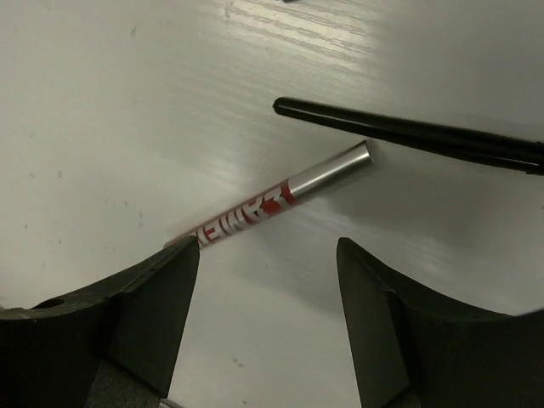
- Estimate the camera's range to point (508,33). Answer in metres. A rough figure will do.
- About 0.12 metres
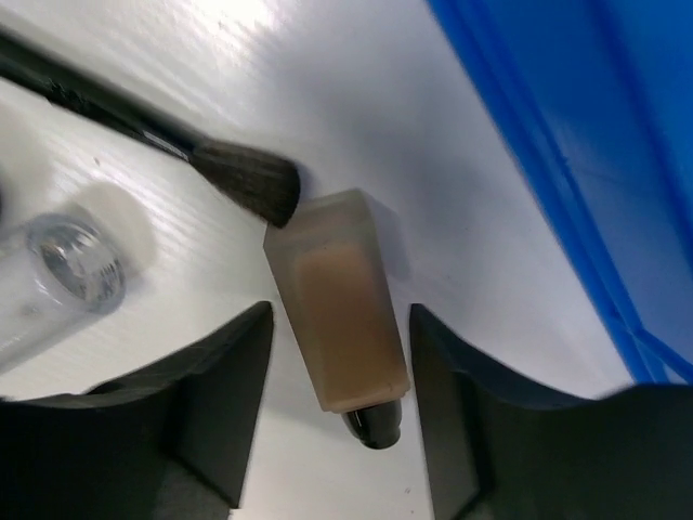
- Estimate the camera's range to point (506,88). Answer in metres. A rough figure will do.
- About 0.12 metres
